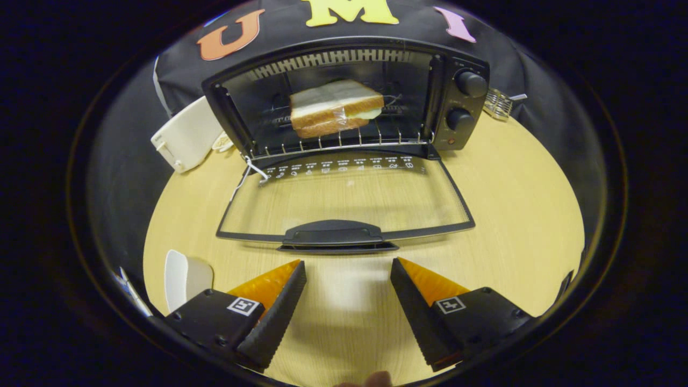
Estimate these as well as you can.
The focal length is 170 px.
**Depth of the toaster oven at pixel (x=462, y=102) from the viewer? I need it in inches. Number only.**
5.6

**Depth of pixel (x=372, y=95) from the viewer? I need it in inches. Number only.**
6.5

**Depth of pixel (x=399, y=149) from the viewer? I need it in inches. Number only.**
8.8

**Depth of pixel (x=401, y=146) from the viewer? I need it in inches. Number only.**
8.9

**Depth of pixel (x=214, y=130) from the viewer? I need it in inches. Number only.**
12.7

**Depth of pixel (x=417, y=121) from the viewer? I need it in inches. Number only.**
8.1

